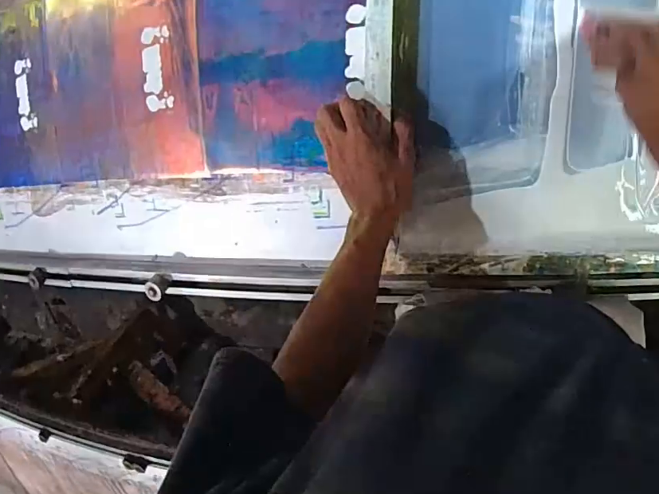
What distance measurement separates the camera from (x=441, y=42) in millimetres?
513

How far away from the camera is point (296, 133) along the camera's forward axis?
24.02 inches

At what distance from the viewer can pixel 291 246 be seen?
26.53 inches

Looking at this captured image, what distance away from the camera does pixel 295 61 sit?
57.1 cm

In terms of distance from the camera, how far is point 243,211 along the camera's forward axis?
2.186 feet

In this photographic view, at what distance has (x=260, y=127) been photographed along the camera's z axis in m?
0.61

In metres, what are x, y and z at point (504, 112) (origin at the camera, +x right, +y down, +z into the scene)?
(0.199, -0.159, 0.530)

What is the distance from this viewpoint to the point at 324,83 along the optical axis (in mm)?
574

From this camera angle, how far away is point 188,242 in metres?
0.71

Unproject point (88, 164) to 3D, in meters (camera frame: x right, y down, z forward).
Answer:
(-0.388, -0.114, 0.692)

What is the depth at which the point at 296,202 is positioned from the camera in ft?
2.12

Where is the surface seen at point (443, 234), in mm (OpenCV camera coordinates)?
(142, -16, 603)
